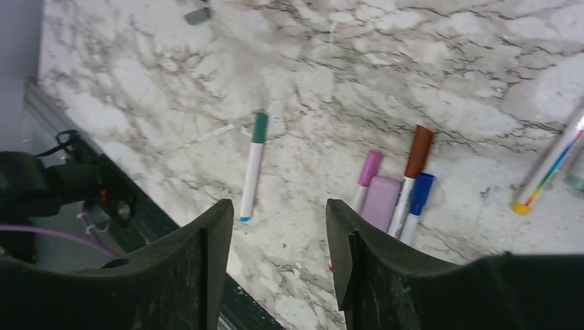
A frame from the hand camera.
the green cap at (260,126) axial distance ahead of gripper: 14.8 cm
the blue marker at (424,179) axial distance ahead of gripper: 5.7 cm
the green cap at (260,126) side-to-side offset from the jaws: 2.6 cm to the left
